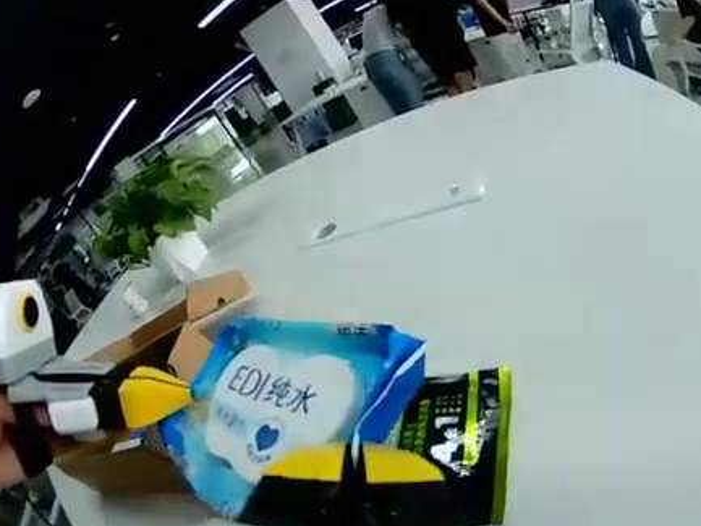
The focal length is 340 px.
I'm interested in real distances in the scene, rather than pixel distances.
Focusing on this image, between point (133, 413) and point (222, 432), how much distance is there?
0.067 m

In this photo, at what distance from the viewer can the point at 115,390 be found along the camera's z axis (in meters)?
0.158

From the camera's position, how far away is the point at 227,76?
5490 millimetres

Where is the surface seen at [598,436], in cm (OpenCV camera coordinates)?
(14.7, 9.9, 14.2)

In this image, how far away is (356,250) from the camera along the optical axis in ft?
1.498

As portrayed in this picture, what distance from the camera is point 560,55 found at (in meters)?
2.173

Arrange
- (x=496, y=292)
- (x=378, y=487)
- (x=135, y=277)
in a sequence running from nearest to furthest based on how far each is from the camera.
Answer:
(x=378, y=487) < (x=496, y=292) < (x=135, y=277)

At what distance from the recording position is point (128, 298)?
2.527 ft

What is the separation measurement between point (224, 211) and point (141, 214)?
0.526 meters

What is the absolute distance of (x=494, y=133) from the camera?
0.532 m

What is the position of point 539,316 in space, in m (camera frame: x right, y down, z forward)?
(0.146, 0.040, 0.233)

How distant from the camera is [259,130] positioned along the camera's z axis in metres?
5.908

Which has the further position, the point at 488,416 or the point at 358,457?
the point at 488,416

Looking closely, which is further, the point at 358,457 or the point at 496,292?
the point at 496,292

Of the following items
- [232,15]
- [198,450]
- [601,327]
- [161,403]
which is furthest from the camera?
[232,15]

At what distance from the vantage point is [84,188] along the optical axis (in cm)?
480.8

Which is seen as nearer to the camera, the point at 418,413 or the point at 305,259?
the point at 418,413

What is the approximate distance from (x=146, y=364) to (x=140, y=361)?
0.41 inches

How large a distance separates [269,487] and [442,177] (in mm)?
488

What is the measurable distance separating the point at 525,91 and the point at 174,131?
6.506m

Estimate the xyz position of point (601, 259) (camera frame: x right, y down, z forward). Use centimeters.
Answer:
(21.4, -0.6, 23.5)

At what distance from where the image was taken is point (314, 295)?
422mm

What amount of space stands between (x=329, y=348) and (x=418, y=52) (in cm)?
282.5
